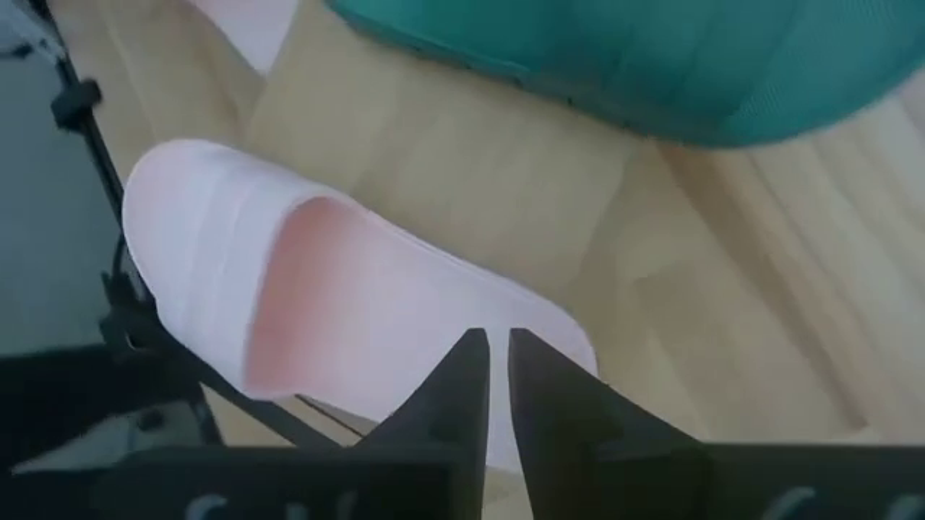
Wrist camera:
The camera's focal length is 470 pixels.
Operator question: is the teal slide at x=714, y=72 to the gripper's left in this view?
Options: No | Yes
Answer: No
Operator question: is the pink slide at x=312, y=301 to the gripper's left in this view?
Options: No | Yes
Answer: Yes
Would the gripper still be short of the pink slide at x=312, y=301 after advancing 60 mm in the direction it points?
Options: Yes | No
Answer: Yes
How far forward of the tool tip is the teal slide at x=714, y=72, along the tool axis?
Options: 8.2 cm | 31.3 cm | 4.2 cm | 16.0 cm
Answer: 8.2 cm
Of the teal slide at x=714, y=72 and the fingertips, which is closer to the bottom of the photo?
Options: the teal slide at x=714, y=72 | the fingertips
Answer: the fingertips
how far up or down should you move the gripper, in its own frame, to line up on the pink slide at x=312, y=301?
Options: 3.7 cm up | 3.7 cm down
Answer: 3.7 cm down
